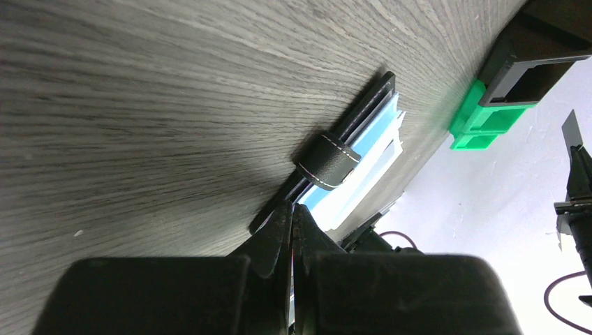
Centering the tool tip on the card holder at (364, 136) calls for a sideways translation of 1.4 in right.
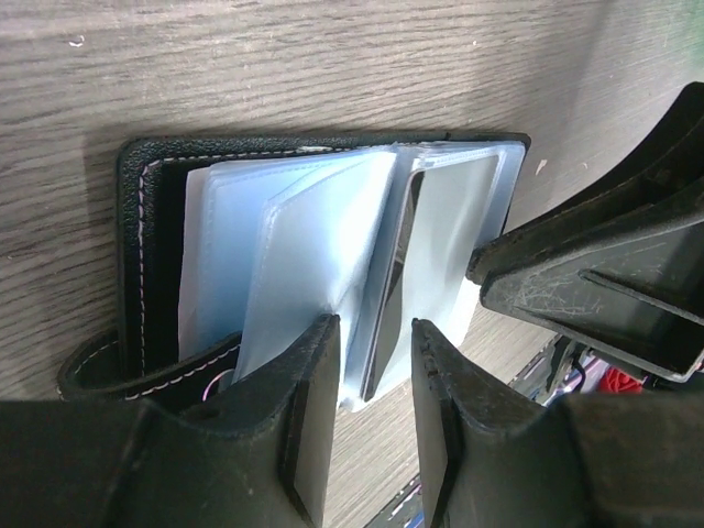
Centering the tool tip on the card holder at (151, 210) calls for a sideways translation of 1.6 in left.
